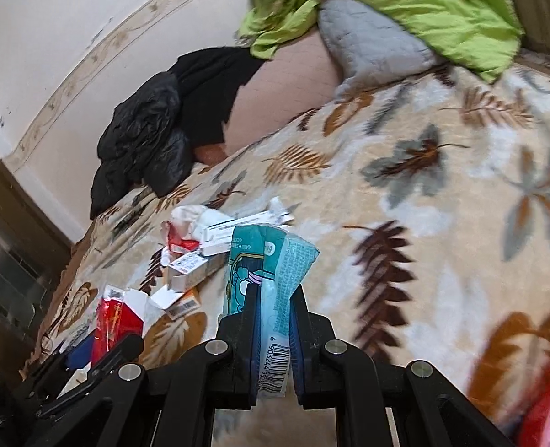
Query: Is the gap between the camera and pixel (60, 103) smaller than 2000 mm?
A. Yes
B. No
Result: A
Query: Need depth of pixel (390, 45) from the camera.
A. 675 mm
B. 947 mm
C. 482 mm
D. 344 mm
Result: C
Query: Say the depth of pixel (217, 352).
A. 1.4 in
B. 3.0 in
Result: B
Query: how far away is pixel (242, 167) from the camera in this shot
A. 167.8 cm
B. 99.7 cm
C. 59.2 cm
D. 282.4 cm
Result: C
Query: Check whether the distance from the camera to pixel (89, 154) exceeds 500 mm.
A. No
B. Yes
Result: B
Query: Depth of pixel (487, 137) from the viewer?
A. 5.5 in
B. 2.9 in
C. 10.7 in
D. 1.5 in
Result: C
